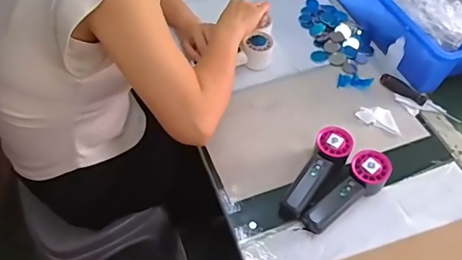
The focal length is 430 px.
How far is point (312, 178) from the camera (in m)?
0.639
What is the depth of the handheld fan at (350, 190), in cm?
64.7
